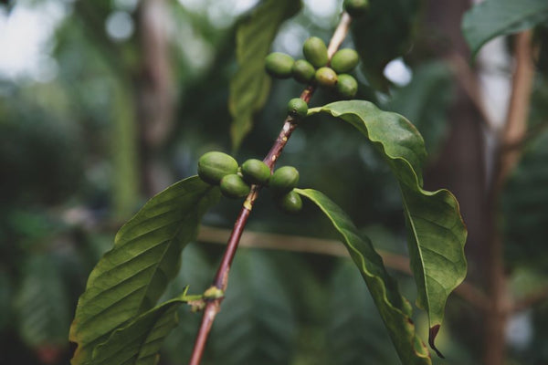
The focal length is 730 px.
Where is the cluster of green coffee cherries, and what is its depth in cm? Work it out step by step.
Location: (248, 177)
Opposite edges: (198, 163), (300, 196)
Apparent size = sqrt((300 - 198)**2 + (196 - 163)**2) = 107 px
True size ~ 4.0 cm
Distance = focal length * true size / apparent size = 730 * 4.0 / 107 = 27.3 cm
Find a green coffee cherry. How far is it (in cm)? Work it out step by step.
Location: (216, 166)
Opposite edges: (198, 171), (237, 162)
Apparent size = sqrt((237 - 198)**2 + (171 - 162)**2) = 40 px
True size ~ 1.5 cm
Distance = focal length * true size / apparent size = 730 * 1.5 / 40 = 27.4 cm
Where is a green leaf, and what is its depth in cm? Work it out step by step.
Location: (418, 206)
Opposite edges: (369, 102), (435, 349)
Apparent size = sqrt((435 - 369)**2 + (349 - 102)**2) = 256 px
True size ~ 9.4 cm
Distance = focal length * true size / apparent size = 730 * 9.4 / 256 = 26.8 cm
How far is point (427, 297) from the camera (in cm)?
26.4
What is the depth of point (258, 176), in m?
0.273
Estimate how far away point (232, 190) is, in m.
0.271
